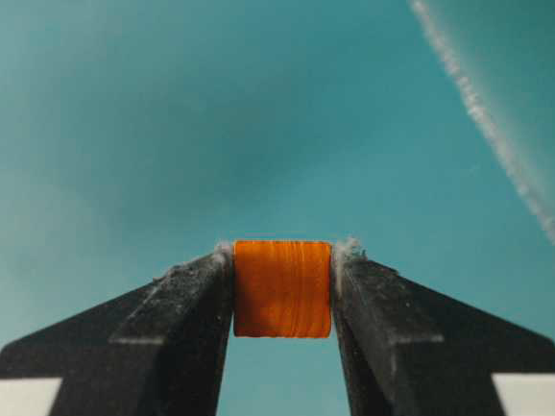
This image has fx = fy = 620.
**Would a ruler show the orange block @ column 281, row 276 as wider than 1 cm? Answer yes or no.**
yes

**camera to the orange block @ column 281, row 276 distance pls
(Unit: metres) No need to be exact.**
0.14

